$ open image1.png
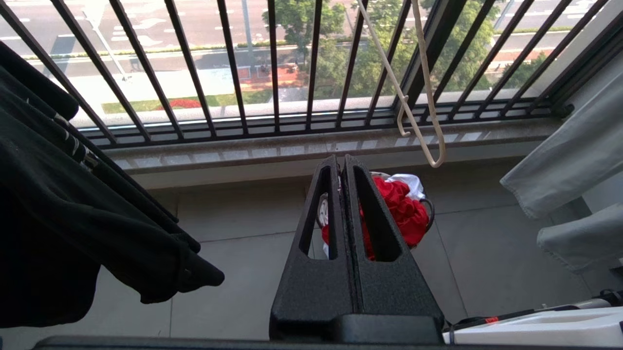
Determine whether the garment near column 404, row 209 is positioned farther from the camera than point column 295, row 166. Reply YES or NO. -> NO.
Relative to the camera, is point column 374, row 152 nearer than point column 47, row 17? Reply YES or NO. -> NO.
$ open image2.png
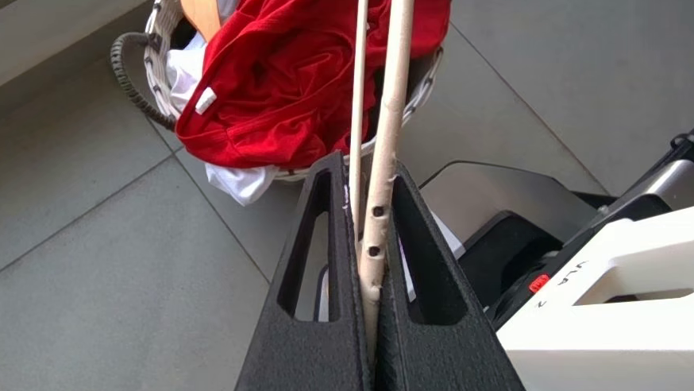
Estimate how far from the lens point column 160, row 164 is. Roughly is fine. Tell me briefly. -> 92 cm, roughly.
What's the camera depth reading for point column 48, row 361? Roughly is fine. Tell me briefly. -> Roughly 81 cm from the viewpoint.
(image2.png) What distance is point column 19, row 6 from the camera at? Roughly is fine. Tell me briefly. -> 73 cm or so.
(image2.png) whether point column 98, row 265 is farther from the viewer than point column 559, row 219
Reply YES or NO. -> YES.
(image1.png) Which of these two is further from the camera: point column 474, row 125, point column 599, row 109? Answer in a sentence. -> That's point column 474, row 125.
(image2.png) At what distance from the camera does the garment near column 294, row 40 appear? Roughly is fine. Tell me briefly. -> Close to 58 cm.
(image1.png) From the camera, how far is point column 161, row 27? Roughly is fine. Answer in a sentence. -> I'd say 88 cm.
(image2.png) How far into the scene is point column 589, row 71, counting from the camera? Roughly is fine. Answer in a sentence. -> I'd say 107 cm.
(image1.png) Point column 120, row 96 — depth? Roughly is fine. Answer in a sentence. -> That's 106 cm.
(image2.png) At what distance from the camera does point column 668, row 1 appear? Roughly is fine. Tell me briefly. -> 114 cm.
